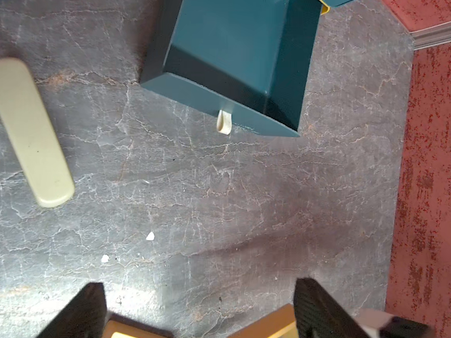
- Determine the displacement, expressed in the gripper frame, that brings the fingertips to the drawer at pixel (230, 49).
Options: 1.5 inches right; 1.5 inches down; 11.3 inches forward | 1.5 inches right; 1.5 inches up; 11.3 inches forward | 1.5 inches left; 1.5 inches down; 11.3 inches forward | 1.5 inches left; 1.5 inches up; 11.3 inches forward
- 1.5 inches right; 1.5 inches up; 11.3 inches forward
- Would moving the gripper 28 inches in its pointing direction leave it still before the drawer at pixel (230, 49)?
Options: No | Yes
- No
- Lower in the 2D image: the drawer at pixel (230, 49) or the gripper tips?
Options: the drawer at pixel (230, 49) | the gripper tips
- the gripper tips
